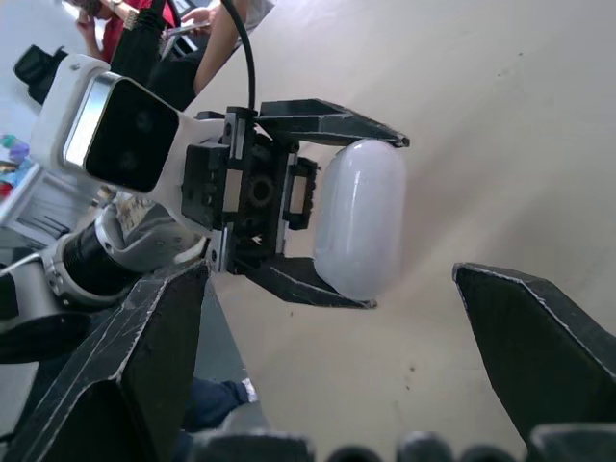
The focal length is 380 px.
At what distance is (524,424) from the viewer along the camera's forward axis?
7.4 centimetres

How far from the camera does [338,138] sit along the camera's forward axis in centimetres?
14.5

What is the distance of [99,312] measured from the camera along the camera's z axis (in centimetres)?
33.0

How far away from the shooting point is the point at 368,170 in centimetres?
11.5

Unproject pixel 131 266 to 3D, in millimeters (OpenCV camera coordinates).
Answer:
(-138, 26, 289)

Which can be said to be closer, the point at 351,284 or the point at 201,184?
the point at 351,284

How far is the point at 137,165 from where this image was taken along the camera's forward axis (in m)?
0.157

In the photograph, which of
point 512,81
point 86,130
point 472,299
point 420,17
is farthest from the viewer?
point 420,17

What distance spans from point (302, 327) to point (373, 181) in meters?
0.149

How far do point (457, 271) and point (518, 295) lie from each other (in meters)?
0.027

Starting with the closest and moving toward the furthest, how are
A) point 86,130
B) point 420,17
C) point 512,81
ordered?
point 86,130 → point 512,81 → point 420,17

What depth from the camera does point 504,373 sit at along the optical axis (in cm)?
8.1

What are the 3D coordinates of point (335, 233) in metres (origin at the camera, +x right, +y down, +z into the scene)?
(0.008, 0.000, 0.118)

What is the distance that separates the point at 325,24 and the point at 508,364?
43.9cm

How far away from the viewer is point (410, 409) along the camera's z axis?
0.567ft

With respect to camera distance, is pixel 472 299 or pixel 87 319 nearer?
pixel 472 299

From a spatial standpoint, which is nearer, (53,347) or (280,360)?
(280,360)

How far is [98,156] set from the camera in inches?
5.67

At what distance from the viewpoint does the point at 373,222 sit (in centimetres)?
11.4

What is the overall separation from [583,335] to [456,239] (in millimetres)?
141

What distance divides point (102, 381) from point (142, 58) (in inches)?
5.83

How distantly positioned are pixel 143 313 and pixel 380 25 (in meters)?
0.365

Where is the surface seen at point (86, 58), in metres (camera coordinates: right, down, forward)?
(-0.087, -0.068, 0.144)
